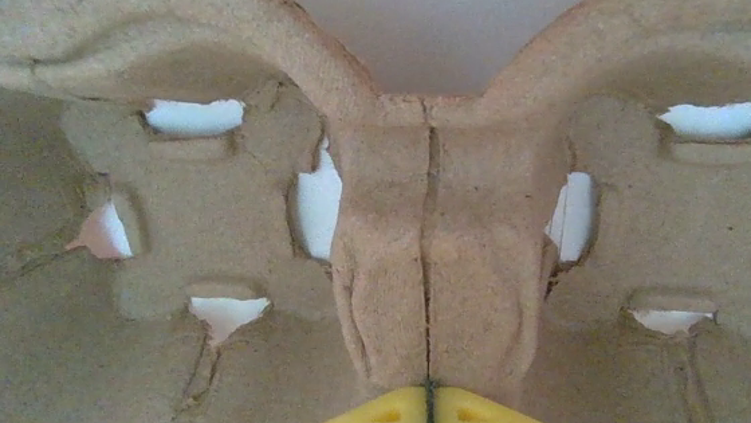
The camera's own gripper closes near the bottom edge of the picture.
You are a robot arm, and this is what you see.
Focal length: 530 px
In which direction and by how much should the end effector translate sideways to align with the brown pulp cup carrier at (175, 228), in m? 0.061 meters to the left.
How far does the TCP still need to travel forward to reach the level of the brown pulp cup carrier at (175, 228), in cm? 4.4 centimeters.
